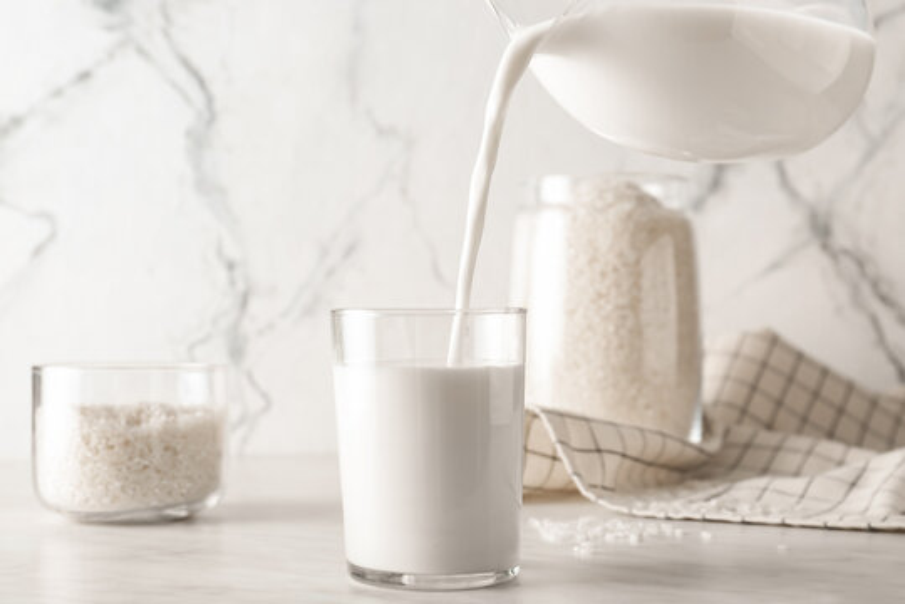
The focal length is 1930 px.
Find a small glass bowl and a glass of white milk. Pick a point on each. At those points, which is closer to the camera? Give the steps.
Small glass bowl: pixel (129, 440), depth ≈ 99.4 cm
Glass of white milk: pixel (429, 447), depth ≈ 83.3 cm
Comparison: 83.3 < 99.4
Closer to the camera: glass of white milk
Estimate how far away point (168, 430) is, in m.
1.003
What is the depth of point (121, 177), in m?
1.274
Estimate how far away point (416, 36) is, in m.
1.310
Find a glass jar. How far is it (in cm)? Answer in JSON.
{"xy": [612, 299], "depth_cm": 115.7}
